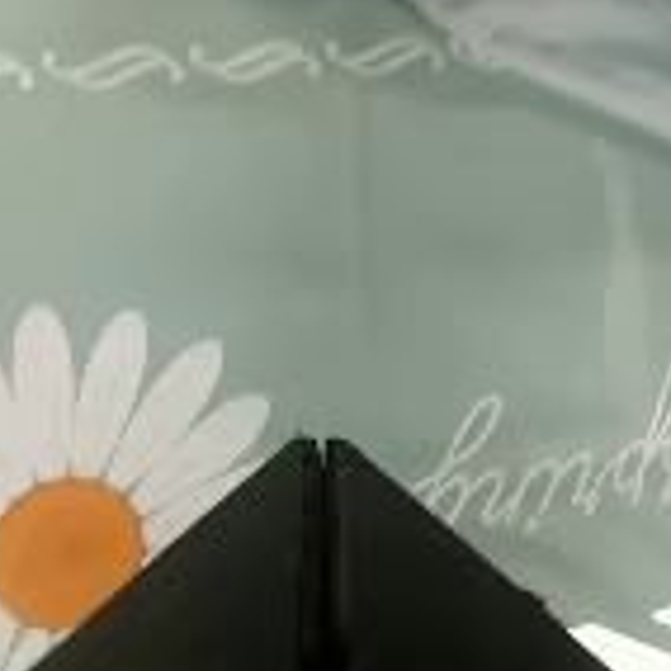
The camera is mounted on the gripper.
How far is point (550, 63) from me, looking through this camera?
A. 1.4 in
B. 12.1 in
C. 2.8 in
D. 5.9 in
B
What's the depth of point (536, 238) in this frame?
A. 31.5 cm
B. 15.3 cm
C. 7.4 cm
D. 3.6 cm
A
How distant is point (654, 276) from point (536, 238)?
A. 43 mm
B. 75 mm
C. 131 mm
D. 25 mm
A
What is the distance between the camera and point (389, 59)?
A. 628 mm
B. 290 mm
B
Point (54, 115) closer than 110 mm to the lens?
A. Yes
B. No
B
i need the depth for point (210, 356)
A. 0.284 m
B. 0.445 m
A
